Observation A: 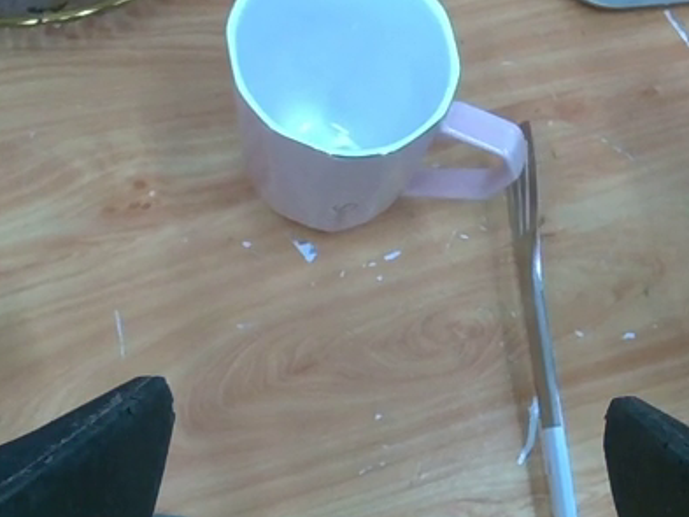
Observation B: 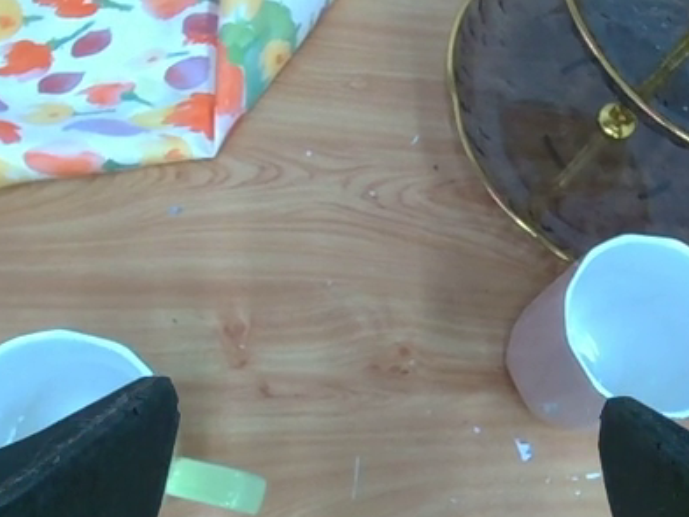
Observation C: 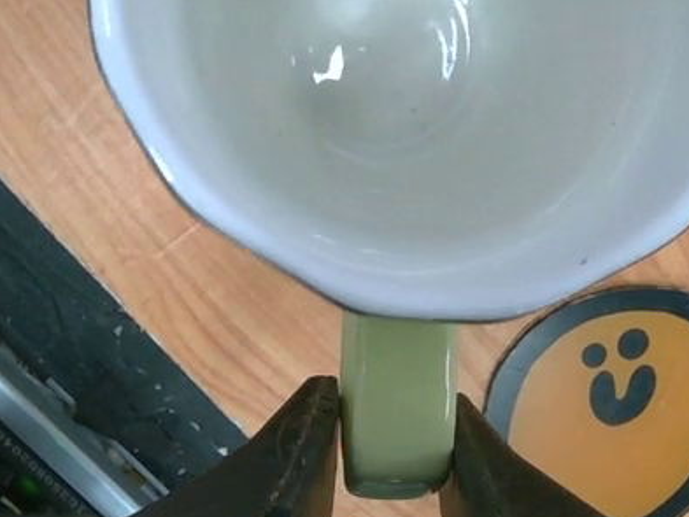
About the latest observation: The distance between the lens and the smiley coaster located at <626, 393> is 22 centimetres.
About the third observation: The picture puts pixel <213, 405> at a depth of 24 centimetres.
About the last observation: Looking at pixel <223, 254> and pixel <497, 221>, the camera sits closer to pixel <497, 221>.
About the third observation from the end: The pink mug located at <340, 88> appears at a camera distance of 35 centimetres.
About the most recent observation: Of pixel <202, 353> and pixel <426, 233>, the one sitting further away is pixel <202, 353>.
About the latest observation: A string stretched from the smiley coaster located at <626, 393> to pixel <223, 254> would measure 13 centimetres.
